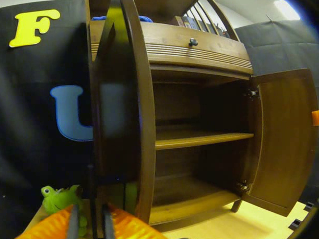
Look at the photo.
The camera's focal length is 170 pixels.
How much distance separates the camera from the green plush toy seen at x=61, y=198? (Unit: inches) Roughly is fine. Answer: It's about 15 inches away.
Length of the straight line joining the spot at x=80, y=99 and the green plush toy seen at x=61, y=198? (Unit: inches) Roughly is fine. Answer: approx 21 inches
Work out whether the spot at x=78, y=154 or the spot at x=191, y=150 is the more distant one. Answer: The spot at x=191, y=150 is further.
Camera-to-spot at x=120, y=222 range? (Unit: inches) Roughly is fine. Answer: Looks like 4 inches.
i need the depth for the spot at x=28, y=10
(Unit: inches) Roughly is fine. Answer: 22 inches, roughly.
